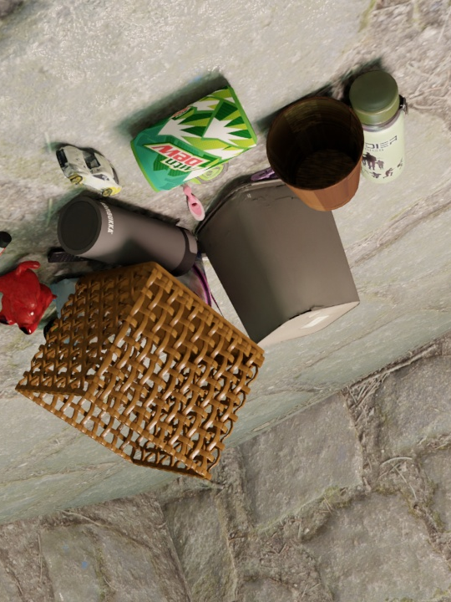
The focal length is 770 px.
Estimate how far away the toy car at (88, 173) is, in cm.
97.0
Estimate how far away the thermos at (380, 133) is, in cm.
112.7
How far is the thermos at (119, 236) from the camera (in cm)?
115.1
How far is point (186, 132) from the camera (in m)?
0.921
